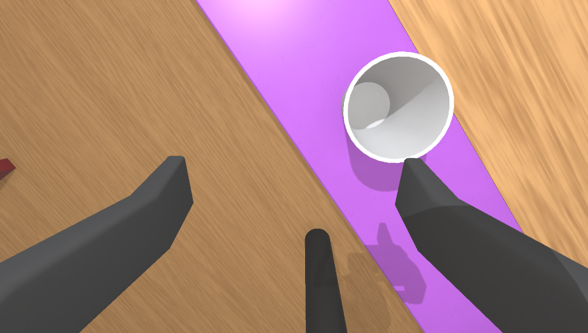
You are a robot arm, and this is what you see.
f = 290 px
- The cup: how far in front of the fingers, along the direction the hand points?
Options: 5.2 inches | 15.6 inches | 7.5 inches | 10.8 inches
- 7.5 inches
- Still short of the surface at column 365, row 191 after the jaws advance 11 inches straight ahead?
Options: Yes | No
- No
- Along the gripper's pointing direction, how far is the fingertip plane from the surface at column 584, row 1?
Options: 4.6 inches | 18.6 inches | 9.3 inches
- 9.3 inches
